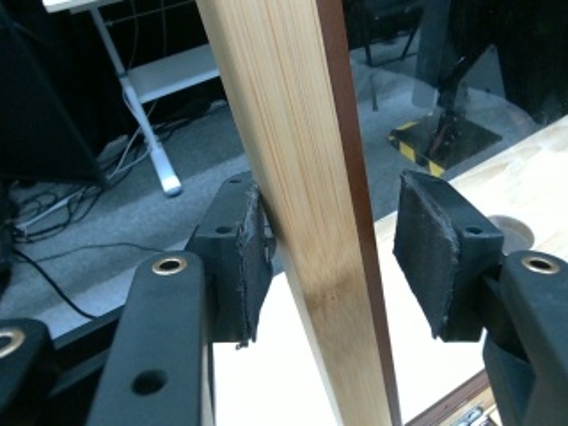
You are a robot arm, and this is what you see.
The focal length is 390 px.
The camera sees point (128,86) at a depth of 5.3 feet.
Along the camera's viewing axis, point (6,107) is 4.5 feet out.
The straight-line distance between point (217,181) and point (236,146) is 0.8 feet.
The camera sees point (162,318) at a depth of 0.2 feet.
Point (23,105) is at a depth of 4.3 feet.
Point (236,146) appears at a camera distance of 5.9 feet.
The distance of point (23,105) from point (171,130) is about 2.4 feet.
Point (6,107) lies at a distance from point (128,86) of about 1.4 feet.
